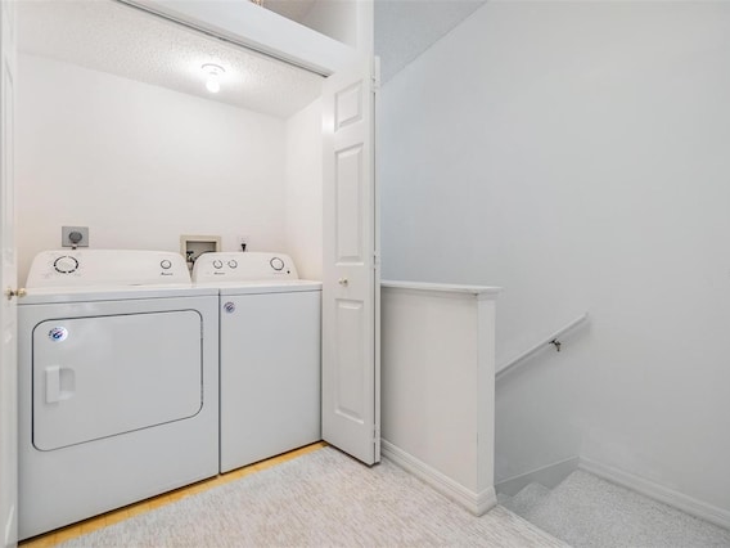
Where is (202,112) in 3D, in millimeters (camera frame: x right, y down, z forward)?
(-1157, -1148, 2669)

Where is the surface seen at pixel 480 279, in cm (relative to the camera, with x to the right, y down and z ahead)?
(87, 4, 286)

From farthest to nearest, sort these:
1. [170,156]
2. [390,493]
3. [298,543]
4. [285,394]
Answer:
[170,156] → [285,394] → [390,493] → [298,543]

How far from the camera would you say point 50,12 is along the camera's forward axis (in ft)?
5.76

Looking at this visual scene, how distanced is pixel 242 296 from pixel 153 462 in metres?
0.85

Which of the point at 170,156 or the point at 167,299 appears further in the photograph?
the point at 170,156

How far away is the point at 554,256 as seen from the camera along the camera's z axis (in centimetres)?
243

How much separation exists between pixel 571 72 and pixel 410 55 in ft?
5.03

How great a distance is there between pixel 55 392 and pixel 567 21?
3325mm

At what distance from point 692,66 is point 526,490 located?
8.39 feet

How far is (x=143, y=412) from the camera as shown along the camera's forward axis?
5.53 ft

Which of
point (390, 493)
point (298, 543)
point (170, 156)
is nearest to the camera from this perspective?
point (298, 543)

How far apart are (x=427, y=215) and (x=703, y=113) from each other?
6.11 feet

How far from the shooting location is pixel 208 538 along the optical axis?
147cm

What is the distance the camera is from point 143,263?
7.33 ft

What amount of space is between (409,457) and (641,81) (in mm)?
2358

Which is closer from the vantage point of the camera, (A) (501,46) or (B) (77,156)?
(B) (77,156)

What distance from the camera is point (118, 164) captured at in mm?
2365

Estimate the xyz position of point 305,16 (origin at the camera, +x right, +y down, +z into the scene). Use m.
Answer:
(-0.43, -1.85, 2.70)

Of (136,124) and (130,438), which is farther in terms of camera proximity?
(136,124)

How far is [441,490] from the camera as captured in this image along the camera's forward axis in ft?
5.80

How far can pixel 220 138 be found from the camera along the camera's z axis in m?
2.75

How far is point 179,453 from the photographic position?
1.77 metres
